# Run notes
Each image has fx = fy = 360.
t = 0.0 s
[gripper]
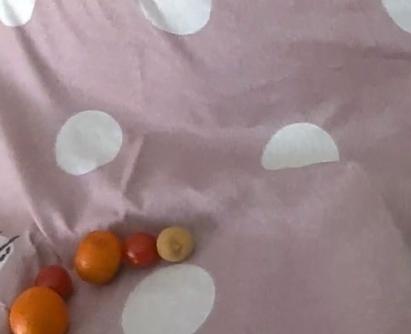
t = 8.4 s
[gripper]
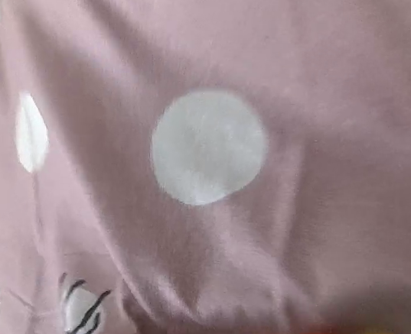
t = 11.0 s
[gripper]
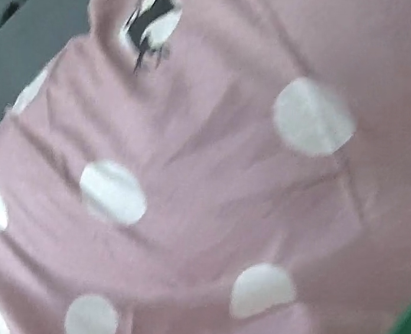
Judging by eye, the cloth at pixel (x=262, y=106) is 307 millimeters from the camera.
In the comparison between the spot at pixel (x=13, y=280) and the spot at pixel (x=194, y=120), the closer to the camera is the spot at pixel (x=194, y=120).
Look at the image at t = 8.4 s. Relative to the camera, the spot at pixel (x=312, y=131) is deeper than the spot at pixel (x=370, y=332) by 62 millimeters.
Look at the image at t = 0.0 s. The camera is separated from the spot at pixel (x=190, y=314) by 218 millimeters.
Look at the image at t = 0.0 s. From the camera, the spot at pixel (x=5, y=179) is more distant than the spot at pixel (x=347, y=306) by 157 millimeters.
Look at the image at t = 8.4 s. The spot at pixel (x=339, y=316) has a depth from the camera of 142 millimeters.
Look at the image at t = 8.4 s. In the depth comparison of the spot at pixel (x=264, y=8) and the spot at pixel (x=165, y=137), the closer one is the spot at pixel (x=264, y=8).
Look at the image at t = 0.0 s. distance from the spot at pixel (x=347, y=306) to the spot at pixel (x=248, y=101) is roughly 196 millimeters
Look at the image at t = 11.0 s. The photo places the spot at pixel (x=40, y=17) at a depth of 533 millimeters.
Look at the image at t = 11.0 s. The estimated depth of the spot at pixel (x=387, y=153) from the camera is 303 millimeters.
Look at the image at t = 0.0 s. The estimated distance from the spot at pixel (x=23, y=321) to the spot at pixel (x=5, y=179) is 175 millimeters.
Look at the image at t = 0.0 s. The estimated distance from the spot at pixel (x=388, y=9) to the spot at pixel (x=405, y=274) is 216 millimeters.
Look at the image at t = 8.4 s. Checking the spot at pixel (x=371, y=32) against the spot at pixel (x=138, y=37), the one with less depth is the spot at pixel (x=371, y=32).
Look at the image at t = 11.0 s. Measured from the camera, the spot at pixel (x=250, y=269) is 351 millimeters away.
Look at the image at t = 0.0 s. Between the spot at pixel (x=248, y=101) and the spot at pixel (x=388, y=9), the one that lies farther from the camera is the spot at pixel (x=248, y=101).
